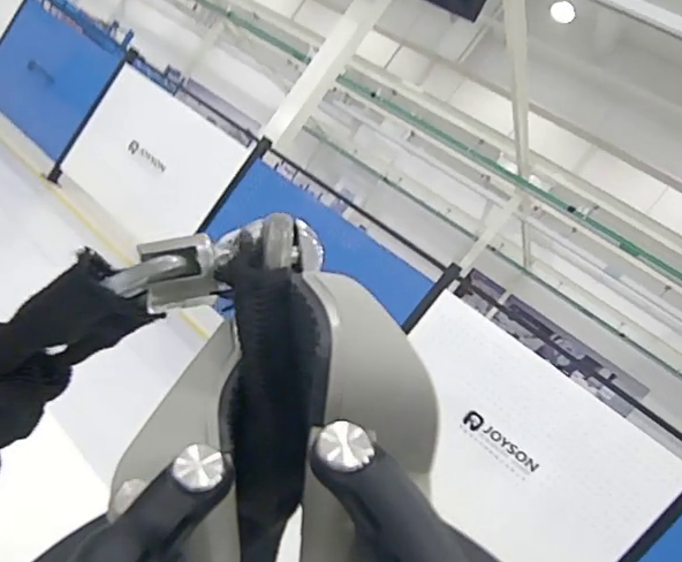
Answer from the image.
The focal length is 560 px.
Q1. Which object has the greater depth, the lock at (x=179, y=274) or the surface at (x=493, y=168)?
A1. The surface at (x=493, y=168).

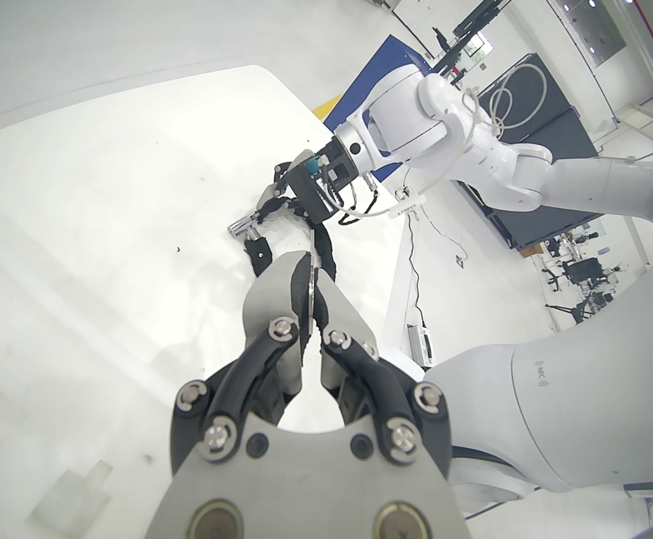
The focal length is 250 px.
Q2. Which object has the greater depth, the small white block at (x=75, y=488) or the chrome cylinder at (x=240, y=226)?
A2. The chrome cylinder.

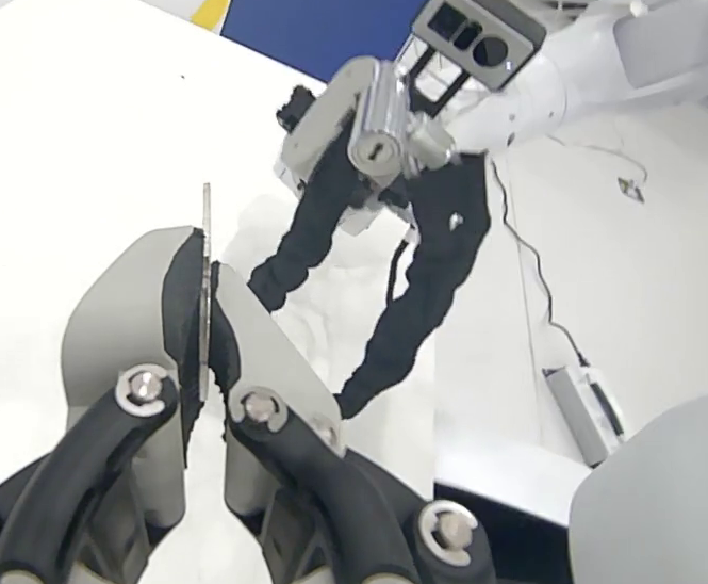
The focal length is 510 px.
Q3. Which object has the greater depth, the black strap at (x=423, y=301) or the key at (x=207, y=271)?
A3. The black strap.

